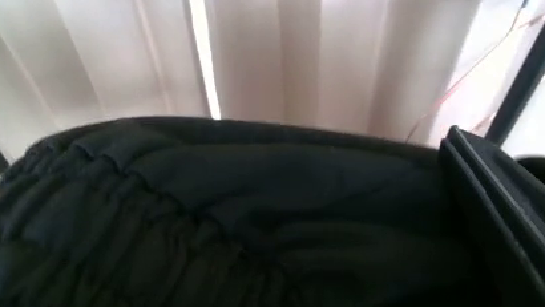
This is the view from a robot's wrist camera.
Of the surface at 477,87 and the surface at 251,96, the one nearer the lens is the surface at 477,87.
The surface at 226,69 and the surface at 523,39 differ in depth, and the closer of them is the surface at 523,39.
The estimated distance from the surface at 489,68 to the surface at 477,87 is 4 centimeters.
The Euclidean distance from the surface at 523,39 to the surface at 251,96 measures 47 centimeters.
The depth of the surface at 370,47 is 71 centimeters.
Relative to the camera, the surface at 418,5 sits at a depth of 63 centimeters.
